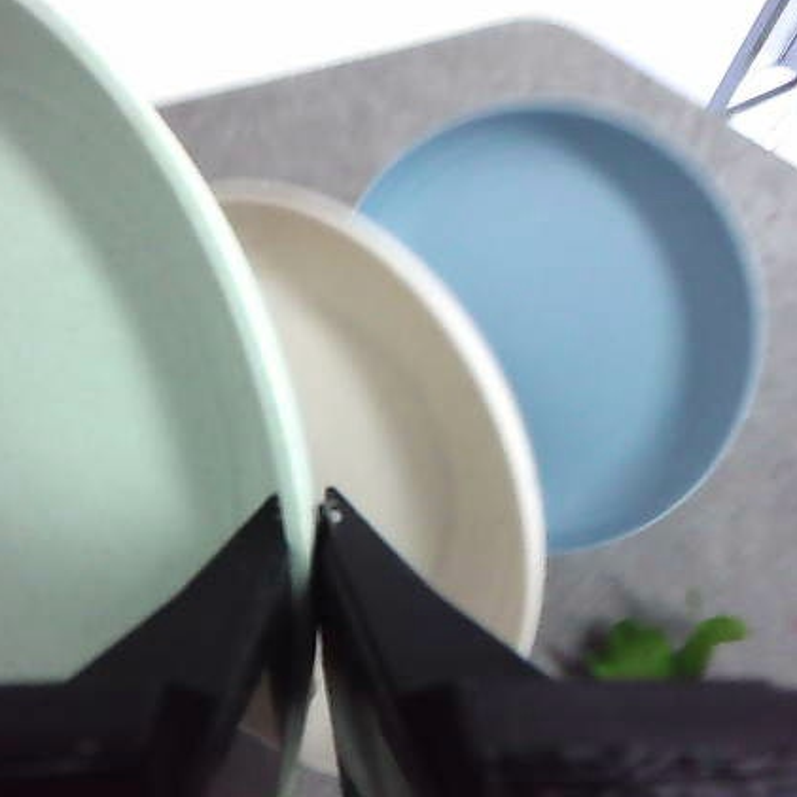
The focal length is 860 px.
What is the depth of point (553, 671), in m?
0.396
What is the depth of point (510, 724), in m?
0.054
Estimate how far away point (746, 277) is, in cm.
34.4
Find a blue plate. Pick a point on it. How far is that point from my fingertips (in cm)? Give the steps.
Where the fingertips would meet: at (305, 517), depth ≈ 13.3 cm
Blue plate: at (591, 256), depth ≈ 39.3 cm
Forward = object depth - fingertip depth = 39.3 - 13.3 = 26.0 cm
Right of the fingertips ≈ 13.0 cm
Down from the fingertips ≈ -6.7 cm
Total distance = √(forward² + right² + down²) = √(26.0² + 13.0² + (-6.7)²) = 29.8 cm
